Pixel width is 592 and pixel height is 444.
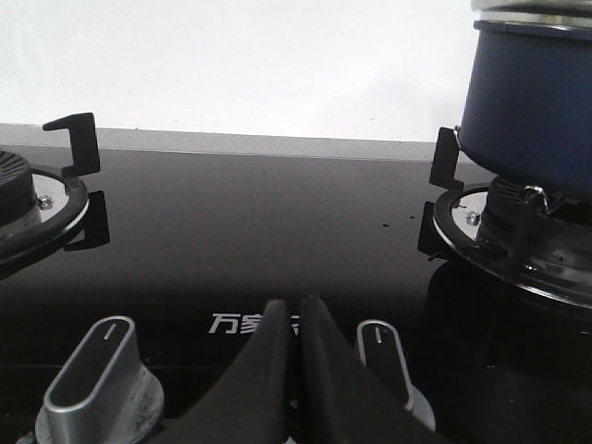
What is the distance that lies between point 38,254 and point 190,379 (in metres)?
0.15

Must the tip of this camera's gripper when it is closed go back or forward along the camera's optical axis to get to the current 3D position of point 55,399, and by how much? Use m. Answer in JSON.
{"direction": "forward", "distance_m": 0.019}

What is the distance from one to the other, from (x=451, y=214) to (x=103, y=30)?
0.42 m

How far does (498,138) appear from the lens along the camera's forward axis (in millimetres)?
271

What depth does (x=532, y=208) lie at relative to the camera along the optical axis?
0.26 meters

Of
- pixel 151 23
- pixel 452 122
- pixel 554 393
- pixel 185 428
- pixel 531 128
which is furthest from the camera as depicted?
pixel 452 122

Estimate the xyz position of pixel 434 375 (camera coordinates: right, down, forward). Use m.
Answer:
(0.063, 0.079, 0.211)

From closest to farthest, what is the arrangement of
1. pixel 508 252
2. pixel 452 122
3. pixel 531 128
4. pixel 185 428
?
pixel 185 428, pixel 531 128, pixel 508 252, pixel 452 122

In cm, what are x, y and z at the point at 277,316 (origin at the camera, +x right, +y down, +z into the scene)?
(-0.4, 2.5, 9.9)

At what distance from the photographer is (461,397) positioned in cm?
20.0

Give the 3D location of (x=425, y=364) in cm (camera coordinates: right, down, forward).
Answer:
(6.1, 7.6, 21.7)

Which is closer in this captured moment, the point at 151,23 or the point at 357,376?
the point at 357,376

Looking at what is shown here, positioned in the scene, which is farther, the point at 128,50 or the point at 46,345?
the point at 128,50

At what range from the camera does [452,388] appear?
0.20 metres

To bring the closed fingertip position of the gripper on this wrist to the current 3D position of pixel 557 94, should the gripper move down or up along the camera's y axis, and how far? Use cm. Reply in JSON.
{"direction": "up", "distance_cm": 8.9}

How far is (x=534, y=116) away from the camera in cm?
24.9

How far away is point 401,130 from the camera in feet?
1.85

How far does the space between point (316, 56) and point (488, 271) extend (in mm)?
335

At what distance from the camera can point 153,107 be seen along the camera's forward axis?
1.785ft

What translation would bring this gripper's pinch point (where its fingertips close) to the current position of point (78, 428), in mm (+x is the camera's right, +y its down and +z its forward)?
(-64, 33, 19)

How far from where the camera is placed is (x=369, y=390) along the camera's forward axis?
75 millimetres

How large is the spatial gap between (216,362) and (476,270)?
17.6cm

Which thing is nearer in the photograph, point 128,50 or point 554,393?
point 554,393

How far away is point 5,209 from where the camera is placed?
0.971 ft

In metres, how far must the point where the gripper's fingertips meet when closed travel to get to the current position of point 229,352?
0.11

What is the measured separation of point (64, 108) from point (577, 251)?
1.754 feet

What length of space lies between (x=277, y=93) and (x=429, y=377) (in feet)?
1.32
